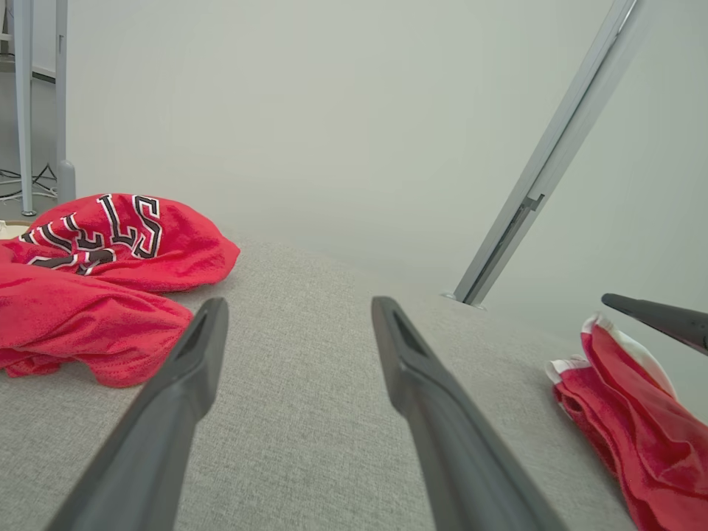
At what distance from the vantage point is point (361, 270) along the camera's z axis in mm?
489

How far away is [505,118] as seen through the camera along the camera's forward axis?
702mm

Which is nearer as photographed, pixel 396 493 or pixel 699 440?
pixel 396 493

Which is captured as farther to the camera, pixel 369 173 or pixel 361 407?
pixel 369 173

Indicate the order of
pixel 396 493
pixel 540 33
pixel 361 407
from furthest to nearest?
pixel 540 33, pixel 361 407, pixel 396 493

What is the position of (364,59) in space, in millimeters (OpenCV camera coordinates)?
(18, -374, 672)

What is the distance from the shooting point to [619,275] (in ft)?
2.636

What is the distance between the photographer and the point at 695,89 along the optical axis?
0.664m

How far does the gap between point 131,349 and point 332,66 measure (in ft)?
2.100

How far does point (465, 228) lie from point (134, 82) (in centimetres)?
74.9

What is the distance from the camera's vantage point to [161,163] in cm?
76.3

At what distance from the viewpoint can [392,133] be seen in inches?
28.34

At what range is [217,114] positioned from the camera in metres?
0.719

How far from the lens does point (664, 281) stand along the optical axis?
31.48 inches

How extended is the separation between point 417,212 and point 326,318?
0.491m

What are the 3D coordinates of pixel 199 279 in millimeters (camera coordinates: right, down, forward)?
(-132, 12, 295)

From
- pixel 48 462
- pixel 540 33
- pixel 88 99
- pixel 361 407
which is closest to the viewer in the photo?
pixel 48 462

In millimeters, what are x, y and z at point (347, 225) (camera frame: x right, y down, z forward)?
(-15, -87, 797)

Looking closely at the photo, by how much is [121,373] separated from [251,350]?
0.093m

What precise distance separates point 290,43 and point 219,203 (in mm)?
351

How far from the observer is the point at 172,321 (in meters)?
0.225

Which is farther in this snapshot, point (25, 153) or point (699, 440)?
point (25, 153)

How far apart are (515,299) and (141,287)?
0.779m
